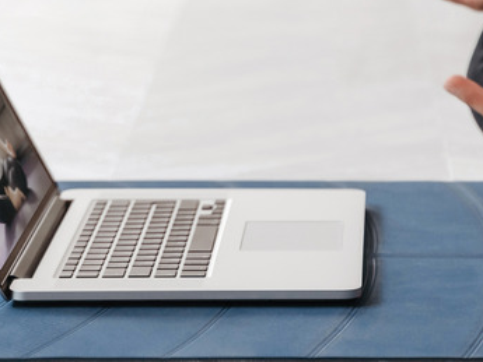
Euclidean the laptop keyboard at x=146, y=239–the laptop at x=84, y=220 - 0.064 meters.
